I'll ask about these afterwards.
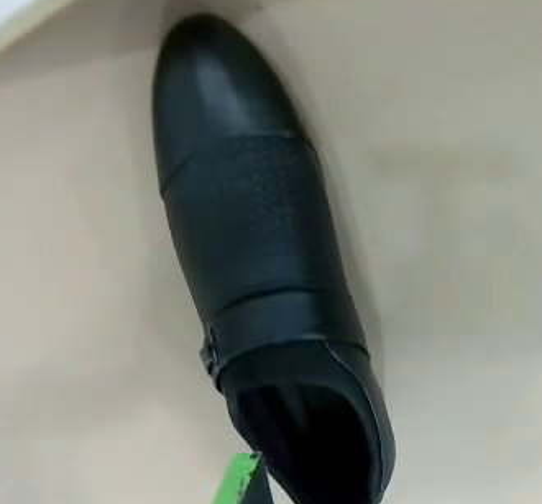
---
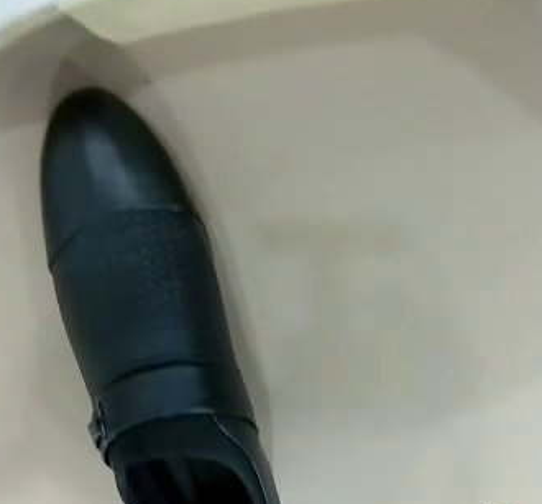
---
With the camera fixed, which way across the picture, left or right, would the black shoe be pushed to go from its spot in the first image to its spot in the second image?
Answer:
left
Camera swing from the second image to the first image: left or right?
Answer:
left
